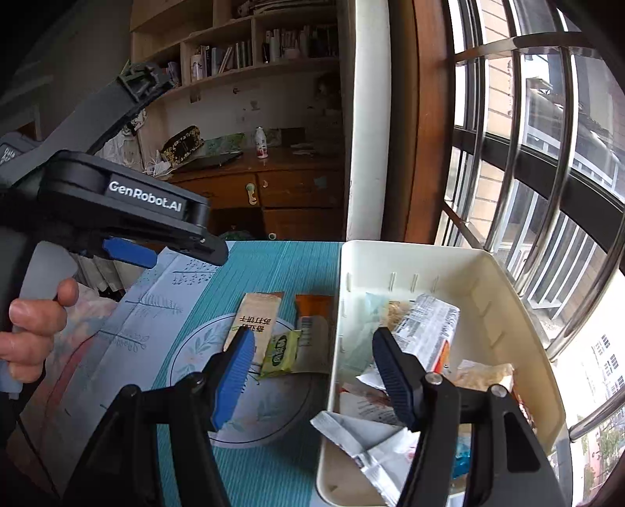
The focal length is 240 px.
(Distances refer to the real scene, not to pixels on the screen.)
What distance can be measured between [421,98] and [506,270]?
41.6 centimetres

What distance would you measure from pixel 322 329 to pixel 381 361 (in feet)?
0.679

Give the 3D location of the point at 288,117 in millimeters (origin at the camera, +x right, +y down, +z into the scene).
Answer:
(-143, -854, 1143)

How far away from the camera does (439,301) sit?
0.268m

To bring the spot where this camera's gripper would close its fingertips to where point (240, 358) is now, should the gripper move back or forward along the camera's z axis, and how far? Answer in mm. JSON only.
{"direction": "back", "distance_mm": 34}

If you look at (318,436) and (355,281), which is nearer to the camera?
(318,436)

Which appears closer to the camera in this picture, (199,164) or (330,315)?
(330,315)

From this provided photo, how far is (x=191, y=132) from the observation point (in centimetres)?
113.8

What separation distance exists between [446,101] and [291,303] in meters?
0.568

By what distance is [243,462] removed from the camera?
0.593 ft

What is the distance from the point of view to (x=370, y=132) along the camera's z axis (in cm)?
52.3

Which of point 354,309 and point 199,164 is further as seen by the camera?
point 199,164

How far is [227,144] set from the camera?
50.21 inches

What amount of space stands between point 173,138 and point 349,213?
1.198 metres

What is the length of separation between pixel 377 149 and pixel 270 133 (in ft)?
2.984

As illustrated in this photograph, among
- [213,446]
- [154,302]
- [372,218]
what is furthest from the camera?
[372,218]

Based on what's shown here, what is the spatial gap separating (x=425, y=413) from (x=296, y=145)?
1.231 metres

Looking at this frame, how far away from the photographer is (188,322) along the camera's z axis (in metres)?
0.339

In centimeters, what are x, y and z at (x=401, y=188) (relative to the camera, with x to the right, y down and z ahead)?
(24.1, -21.9, 59.4)

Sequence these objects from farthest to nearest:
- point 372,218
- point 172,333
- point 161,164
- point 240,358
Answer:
point 161,164, point 372,218, point 172,333, point 240,358

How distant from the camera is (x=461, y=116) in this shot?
0.390 metres

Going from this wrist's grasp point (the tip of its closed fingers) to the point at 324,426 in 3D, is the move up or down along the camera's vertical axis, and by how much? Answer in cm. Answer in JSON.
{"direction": "down", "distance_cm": 7.2}

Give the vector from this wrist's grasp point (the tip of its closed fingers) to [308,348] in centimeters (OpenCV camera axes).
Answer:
(-0.7, 6.0, 15.1)

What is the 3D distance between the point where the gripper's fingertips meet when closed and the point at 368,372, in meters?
0.083

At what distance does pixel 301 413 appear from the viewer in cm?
23.1

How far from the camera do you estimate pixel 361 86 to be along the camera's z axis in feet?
1.422

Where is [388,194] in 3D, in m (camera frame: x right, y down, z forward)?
(0.225, -0.225, 0.672)
